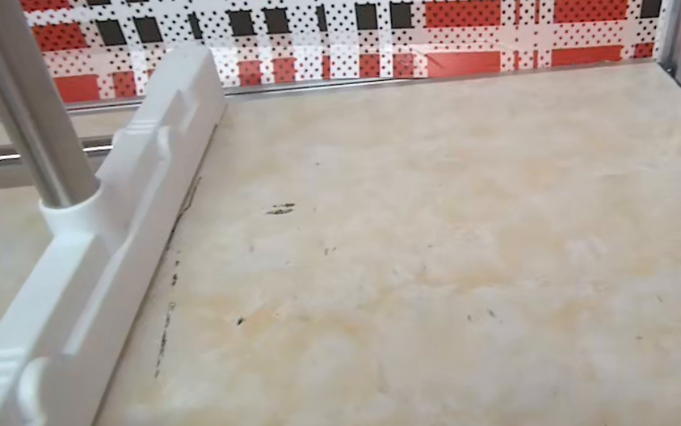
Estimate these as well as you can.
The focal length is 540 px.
Which of the two, point <216, 272> or point <658, 410>, is further from the camera? Answer in a sentence.
Answer:
The farther one is point <216, 272>.
point <216, 95> further than 72 cm from cam
(Y/N)
Answer:
N
depth from camera for point <288, 331>
Use centimeters. Round it. Tell me briefly.
Answer:
Around 27 cm.
